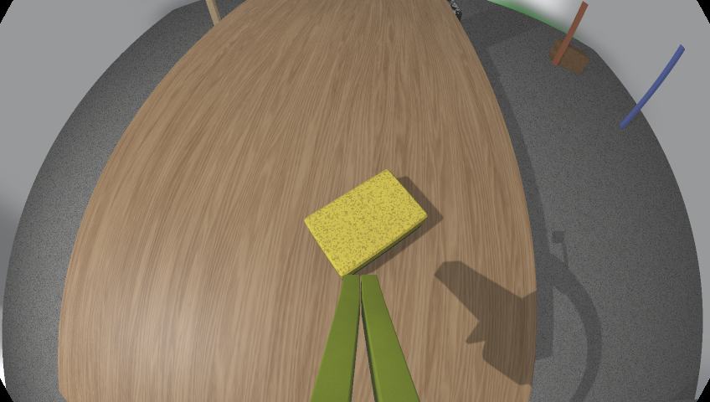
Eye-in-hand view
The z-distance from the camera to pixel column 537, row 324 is 825 mm.
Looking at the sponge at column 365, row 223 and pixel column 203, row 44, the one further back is pixel column 203, row 44.
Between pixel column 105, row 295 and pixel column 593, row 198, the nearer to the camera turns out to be pixel column 105, row 295.
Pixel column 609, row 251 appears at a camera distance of 951 mm.
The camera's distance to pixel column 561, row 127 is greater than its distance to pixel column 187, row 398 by 1231 mm.
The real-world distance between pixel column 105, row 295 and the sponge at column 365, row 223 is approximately 380 mm.
